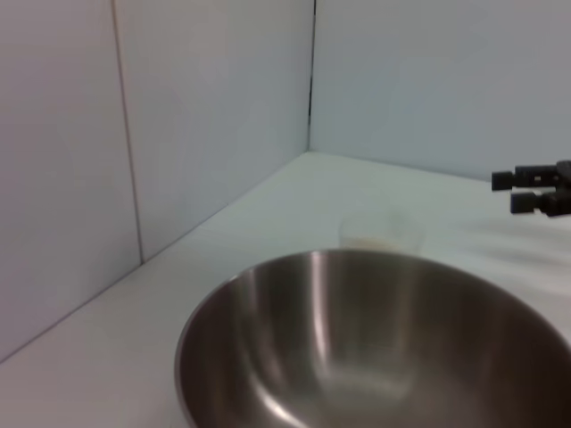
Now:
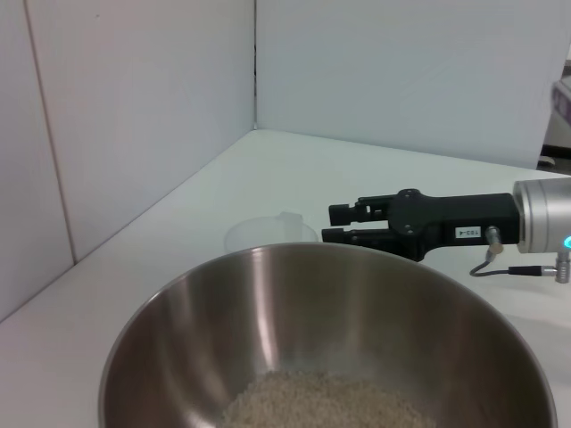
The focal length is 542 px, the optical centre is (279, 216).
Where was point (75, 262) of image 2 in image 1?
[142, 262]
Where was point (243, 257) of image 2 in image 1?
[303, 258]
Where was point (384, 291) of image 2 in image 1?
[432, 297]
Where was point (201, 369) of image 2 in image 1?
[262, 356]
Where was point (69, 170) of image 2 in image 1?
[147, 177]
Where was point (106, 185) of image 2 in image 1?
[176, 193]
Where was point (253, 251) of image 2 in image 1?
[313, 253]
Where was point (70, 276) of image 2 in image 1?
[140, 273]
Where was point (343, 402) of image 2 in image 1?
[389, 398]
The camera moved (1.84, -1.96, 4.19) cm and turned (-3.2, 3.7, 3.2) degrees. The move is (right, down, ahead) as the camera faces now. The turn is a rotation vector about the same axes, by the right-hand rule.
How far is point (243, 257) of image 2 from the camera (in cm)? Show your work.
Same point in image 1: (303, 258)
Lens distortion: small
With the camera's turn undone = (303, 258) rotated by (3.2, -3.7, -3.2) degrees = (269, 227)
Shift in y = 227 - 257 = -30 px
Pixels from centre = 227 - 216 = 11 px
Depth = (focal length * move down - pixels from centre * move ahead) / shift = (542 * (-1.96) - 11 * 4.19) / (-30) = (-1062.32 - 46.09) / (-30) = -1108.41 / (-30) = 36.9 cm
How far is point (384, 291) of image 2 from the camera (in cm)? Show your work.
Same point in image 1: (432, 297)
Lens distortion: small
With the camera's turn undone = (432, 297) rotated by (3.2, -3.7, -3.2) degrees = (397, 258)
Shift in y = 258 - 291 = -33 px
Pixels from centre = 258 - 216 = 42 px
Depth = (focal length * move down - pixels from centre * move ahead) / shift = (542 * (-1.96) - 42 * 4.19) / (-33) = (-1062.32 - 175.98) / (-33) = -1238.3 / (-33) = 37.5 cm
